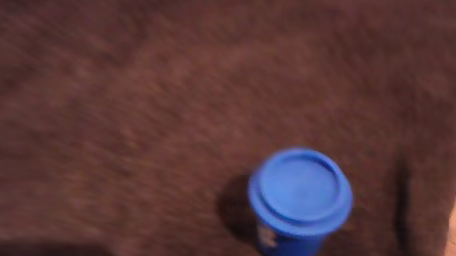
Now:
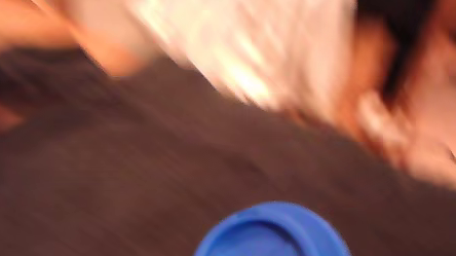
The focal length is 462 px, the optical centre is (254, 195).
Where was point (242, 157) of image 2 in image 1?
out of view
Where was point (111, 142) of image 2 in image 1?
out of view
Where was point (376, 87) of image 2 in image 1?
out of view
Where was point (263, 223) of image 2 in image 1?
moved
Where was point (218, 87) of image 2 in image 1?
out of view
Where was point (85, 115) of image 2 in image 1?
out of view
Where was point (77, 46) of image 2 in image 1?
out of view
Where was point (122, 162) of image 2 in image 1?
out of view
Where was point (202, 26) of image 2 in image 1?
out of view
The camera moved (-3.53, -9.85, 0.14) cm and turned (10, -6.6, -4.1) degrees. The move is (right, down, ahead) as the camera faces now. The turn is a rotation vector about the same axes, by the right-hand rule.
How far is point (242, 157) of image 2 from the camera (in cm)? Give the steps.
Match in image 1: out of view, so can't triangulate
Depth: about 35.3 cm
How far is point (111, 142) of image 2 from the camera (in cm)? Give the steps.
Match in image 1: out of view, so can't triangulate
Depth: about 36.5 cm
